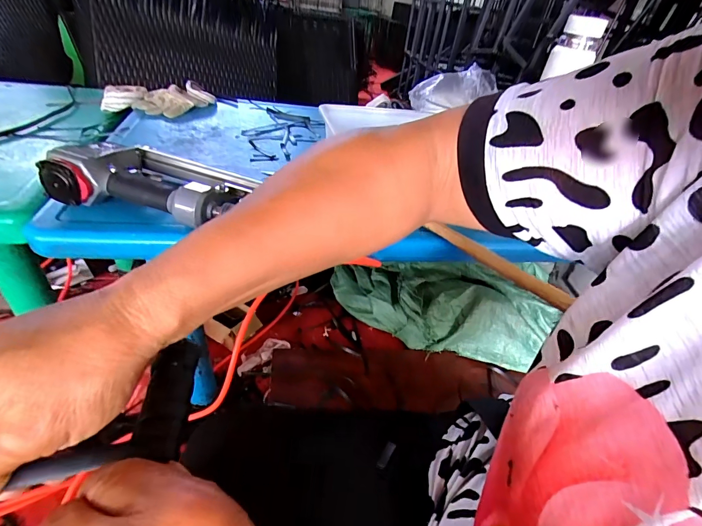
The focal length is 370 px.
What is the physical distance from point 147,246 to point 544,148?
0.44 m

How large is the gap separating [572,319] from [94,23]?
1618 mm

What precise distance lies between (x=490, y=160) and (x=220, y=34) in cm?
171.8

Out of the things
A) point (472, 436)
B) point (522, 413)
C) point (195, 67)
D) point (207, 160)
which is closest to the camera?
point (522, 413)

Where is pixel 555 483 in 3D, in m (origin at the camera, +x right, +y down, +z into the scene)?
(0.092, 0.099, 0.165)

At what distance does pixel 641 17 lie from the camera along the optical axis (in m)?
1.28

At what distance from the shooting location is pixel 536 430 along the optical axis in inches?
7.30

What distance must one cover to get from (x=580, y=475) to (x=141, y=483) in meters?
0.17

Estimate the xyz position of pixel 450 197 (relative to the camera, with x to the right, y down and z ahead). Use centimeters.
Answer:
(6.4, -4.2, 23.3)

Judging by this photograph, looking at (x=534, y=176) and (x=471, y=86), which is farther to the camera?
(x=471, y=86)

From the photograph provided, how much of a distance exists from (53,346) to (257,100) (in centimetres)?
93.4

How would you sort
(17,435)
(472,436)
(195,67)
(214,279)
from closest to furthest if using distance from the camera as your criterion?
(17,435) < (214,279) < (472,436) < (195,67)

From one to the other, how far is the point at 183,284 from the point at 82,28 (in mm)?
1628

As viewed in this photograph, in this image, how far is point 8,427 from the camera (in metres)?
0.12

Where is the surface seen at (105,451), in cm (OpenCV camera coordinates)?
(-10.3, 7.9, 15.4)

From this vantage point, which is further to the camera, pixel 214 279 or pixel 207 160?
pixel 207 160

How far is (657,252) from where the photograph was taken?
16.7cm

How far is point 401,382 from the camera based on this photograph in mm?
894

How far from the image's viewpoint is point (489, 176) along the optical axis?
0.679 ft

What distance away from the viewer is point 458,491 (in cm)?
29.7

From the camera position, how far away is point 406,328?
3.230 feet

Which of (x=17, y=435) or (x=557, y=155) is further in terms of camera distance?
(x=557, y=155)

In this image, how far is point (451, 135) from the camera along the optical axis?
22.0 cm
